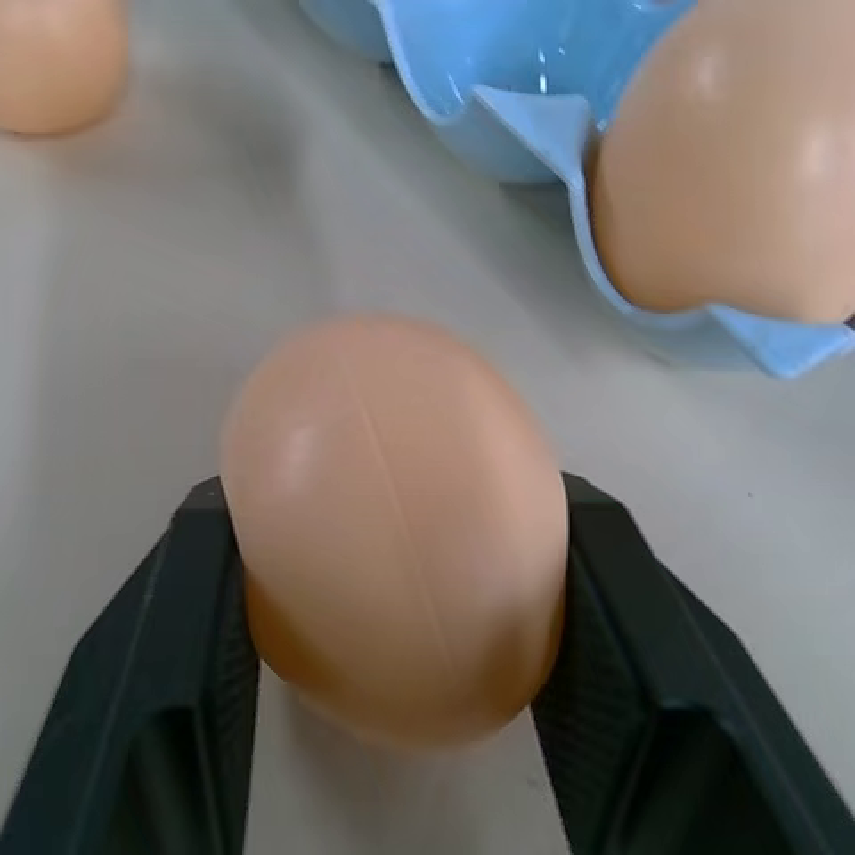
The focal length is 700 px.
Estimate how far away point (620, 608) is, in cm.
6.2
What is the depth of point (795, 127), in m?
0.081
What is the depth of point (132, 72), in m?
0.168
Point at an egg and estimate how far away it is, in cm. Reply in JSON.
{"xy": [392, 526], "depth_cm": 6.6}
